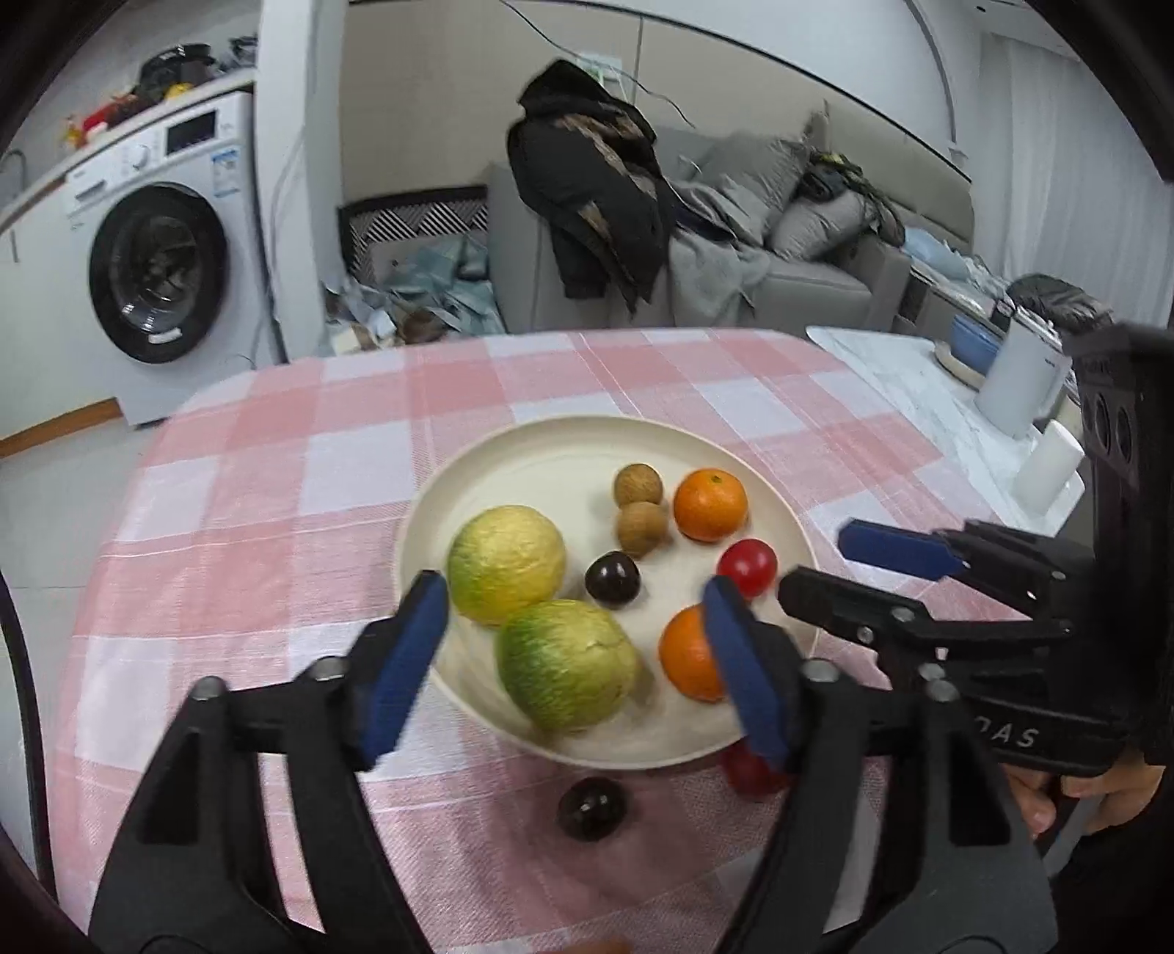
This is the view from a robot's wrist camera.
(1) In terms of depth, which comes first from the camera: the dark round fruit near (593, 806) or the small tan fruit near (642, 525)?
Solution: The dark round fruit
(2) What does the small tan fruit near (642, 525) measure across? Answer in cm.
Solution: 2.4 centimeters
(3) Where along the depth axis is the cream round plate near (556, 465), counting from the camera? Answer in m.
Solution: 0.257 meters
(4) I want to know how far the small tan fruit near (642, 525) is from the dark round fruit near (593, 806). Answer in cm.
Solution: 12.7 centimeters
